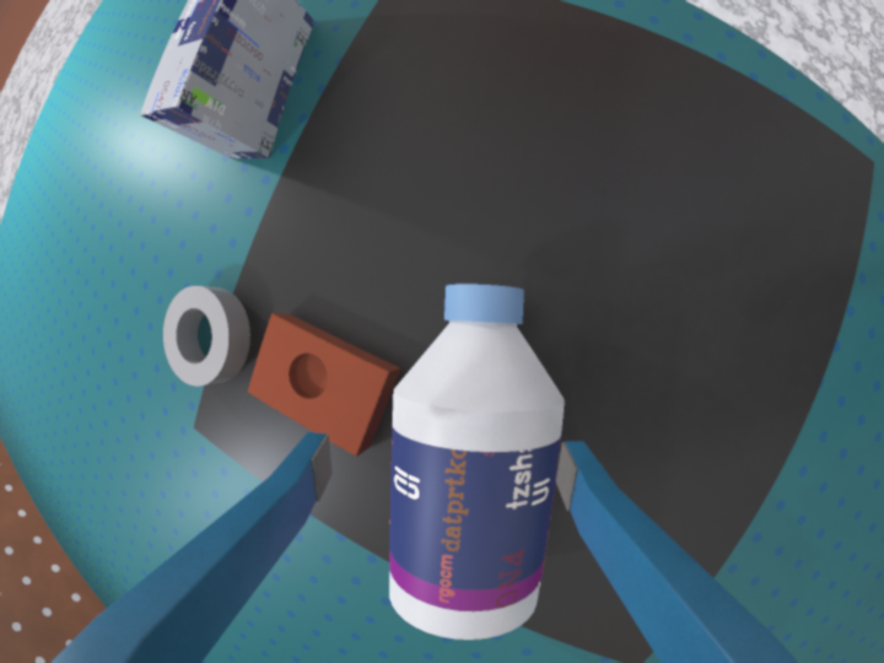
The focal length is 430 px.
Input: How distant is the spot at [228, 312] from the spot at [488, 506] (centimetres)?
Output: 17
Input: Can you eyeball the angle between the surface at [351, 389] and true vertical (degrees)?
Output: 90
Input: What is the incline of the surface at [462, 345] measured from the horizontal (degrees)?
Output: 39
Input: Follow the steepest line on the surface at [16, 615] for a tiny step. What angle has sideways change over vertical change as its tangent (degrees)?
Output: 0
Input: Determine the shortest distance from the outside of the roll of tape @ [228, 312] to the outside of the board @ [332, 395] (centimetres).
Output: 2
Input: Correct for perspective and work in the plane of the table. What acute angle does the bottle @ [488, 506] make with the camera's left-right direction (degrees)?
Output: 87
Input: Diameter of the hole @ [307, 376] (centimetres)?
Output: 2
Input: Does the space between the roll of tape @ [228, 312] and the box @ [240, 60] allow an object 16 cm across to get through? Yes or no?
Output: no
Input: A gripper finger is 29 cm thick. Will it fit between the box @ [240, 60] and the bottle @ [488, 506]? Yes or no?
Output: no
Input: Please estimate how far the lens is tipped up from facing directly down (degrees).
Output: 13
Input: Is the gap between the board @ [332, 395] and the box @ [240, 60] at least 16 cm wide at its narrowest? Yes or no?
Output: no
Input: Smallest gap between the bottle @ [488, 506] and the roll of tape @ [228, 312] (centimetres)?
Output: 10
